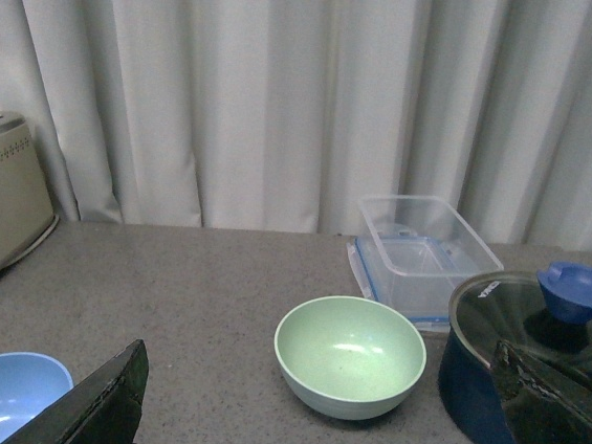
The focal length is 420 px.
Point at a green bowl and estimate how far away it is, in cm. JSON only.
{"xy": [350, 353], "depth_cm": 42.9}
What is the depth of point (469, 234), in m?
0.545
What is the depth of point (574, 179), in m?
0.620
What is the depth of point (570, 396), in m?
0.078
